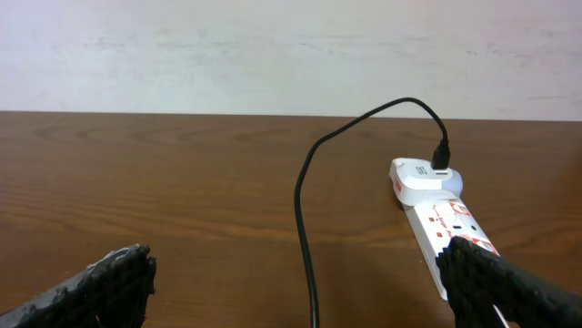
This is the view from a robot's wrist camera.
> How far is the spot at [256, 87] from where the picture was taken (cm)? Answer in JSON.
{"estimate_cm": 58.7}
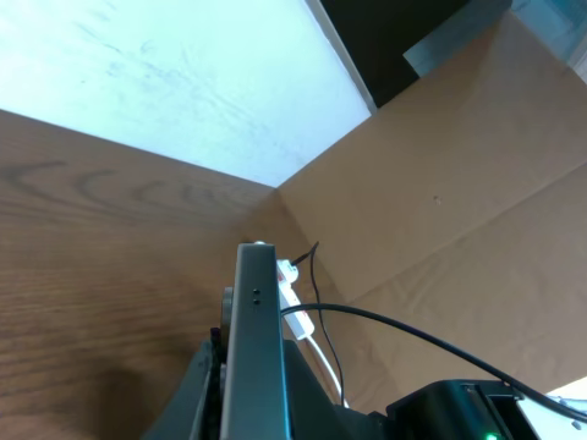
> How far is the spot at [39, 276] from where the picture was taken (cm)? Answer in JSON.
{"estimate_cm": 36.3}
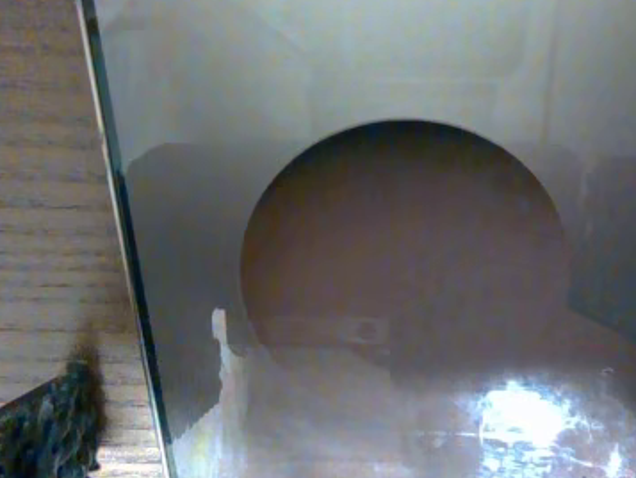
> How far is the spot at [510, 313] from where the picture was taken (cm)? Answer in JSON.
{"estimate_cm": 8.2}
